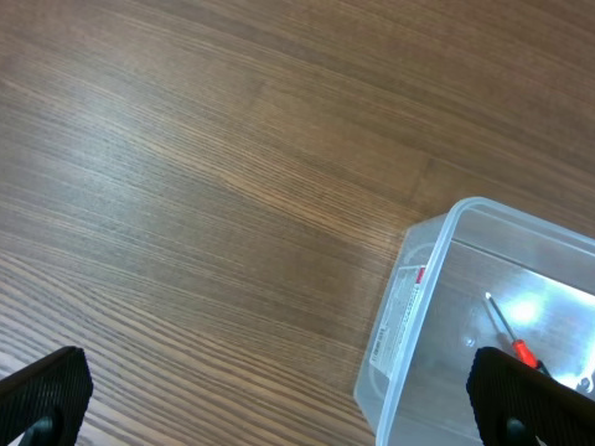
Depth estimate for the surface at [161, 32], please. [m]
0.350 meters
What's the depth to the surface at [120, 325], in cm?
32.2 centimeters
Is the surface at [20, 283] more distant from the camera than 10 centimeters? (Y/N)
Y
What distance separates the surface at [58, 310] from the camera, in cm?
31.6 centimeters
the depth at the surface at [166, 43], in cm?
35.0 centimeters
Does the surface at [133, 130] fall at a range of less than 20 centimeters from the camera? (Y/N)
N
